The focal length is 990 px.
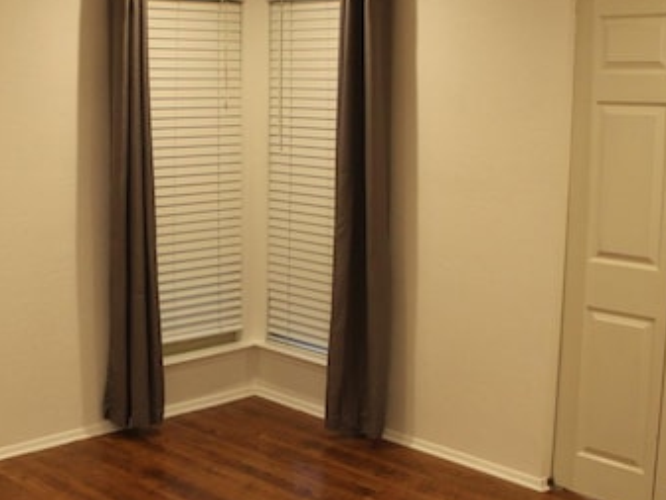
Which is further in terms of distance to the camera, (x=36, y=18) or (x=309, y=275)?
(x=309, y=275)

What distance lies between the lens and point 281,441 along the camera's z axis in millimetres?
4921

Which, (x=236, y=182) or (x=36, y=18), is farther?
(x=236, y=182)

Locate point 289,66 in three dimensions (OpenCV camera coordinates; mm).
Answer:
(-234, -973, 5289)

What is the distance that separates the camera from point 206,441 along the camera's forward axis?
16.0 ft

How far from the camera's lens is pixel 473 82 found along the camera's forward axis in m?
4.50

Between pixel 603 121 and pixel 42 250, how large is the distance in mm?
2553

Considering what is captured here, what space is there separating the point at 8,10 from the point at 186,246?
1528 millimetres

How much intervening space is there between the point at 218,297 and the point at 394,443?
4.14 feet

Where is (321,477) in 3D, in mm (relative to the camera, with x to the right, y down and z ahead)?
(-55, 1030, 4478)

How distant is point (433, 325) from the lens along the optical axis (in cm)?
477

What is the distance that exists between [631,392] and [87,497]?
7.58ft

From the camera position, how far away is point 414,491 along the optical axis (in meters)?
4.37

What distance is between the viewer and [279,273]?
5.51m

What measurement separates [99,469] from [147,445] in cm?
36

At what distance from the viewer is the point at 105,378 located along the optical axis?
4.90 meters

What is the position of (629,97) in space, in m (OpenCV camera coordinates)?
(1.16, -0.60, 4.08)

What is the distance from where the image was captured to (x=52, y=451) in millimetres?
4646

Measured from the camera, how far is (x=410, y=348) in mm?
4880

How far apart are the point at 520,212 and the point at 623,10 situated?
903 mm

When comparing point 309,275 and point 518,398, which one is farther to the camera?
point 309,275
